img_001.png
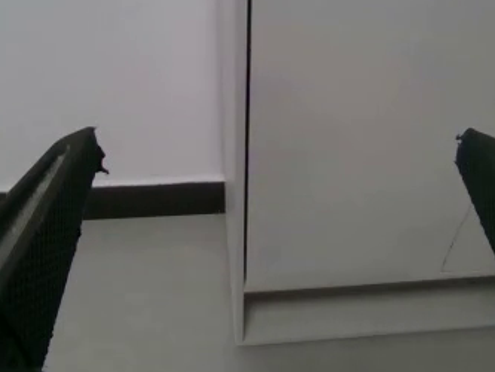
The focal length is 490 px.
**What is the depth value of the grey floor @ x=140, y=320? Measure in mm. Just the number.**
592

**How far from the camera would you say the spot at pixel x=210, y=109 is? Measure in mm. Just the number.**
597

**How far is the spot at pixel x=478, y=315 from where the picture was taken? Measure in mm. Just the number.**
626

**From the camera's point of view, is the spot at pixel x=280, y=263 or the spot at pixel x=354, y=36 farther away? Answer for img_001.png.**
spot at pixel x=280, y=263

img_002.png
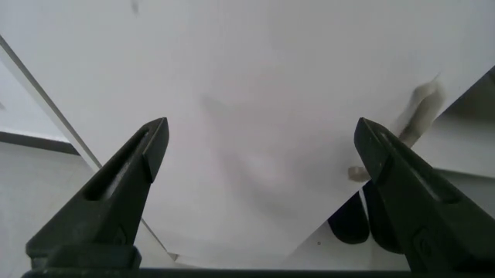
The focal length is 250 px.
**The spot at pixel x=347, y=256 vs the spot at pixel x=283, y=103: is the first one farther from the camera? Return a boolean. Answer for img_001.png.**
true

